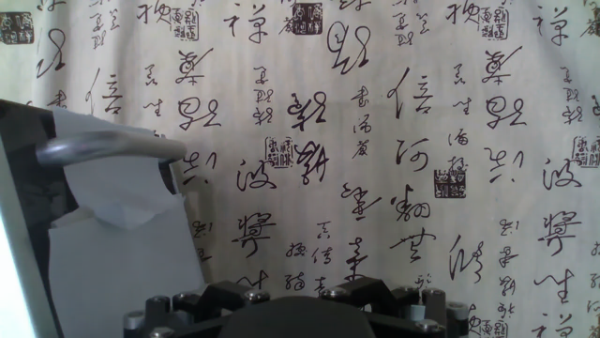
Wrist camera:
Taking depth into account, what's the distance between pixel <395, 40> and pixel <285, 109> (millimeters)?
=> 129
Taking depth into account, what's the distance between pixel <106, 319> and pixel <503, 151> (millimeters)?
=> 383
Taking depth into account, what's the distance between pixel <468, 87> and pixel <275, 229> (millimeters)?
=> 241
Let me know the depth of pixel <503, 151>. In millimeters, please.
=> 429
I'd like the distance from the camera to pixel <275, 229>. In millimeters, please.
=> 425
is pixel <106, 319> closer than 420 millimetres to the camera
=> Yes
What's the z-distance of pixel <285, 109> from the camera (millimeters)?
=> 425
How far into the scene is pixel <217, 21>, counting from the camera (millimeters)?
=> 424
